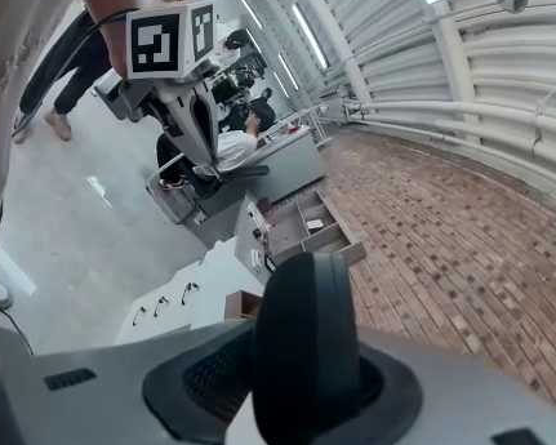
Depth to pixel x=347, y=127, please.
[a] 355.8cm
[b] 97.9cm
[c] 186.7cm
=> [a] 355.8cm
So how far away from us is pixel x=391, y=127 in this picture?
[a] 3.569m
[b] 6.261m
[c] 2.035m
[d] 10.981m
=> [c] 2.035m
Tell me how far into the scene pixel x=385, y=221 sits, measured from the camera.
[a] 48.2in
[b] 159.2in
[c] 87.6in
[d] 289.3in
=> [a] 48.2in
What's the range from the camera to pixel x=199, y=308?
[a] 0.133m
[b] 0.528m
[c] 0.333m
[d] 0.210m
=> [b] 0.528m
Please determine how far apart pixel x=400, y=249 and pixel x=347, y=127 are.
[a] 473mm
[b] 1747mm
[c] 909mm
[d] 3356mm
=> [d] 3356mm
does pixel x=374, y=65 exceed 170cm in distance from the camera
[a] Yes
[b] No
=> [a] Yes
